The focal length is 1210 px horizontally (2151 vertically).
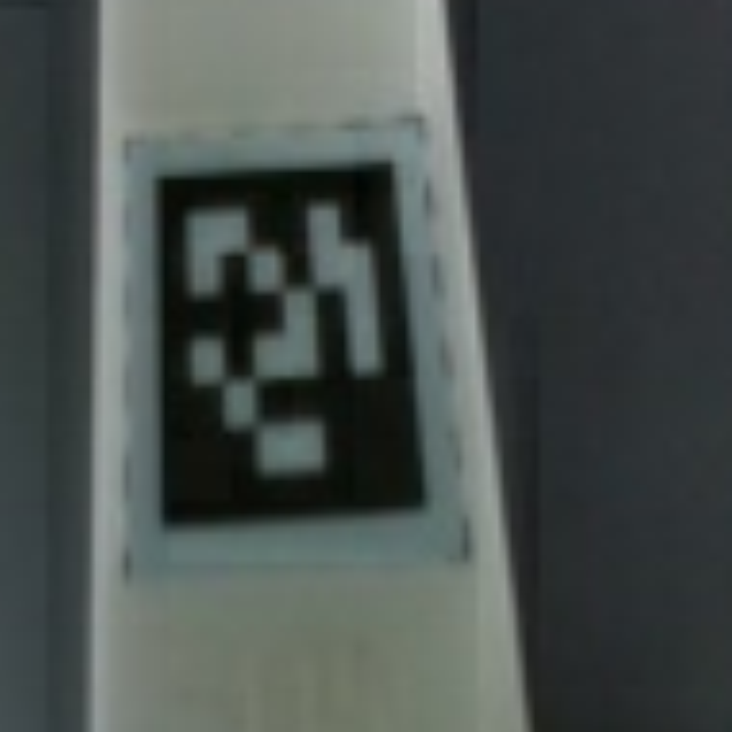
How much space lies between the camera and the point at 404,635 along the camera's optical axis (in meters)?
0.085

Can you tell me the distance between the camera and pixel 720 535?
402 mm

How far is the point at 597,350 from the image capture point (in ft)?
1.182

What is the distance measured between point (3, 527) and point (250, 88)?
0.299 meters

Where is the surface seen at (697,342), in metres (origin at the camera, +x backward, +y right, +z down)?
(-0.362, 0.094, -0.003)

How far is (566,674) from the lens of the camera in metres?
0.430

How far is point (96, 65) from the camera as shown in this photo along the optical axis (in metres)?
0.301

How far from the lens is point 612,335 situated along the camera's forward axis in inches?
14.09

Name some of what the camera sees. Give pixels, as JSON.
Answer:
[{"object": "tagged leg", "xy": [296, 373]}]

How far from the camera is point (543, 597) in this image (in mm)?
409

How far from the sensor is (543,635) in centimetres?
41.9

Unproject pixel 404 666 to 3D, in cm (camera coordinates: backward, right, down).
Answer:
(-8.4, 0.3, 1.2)
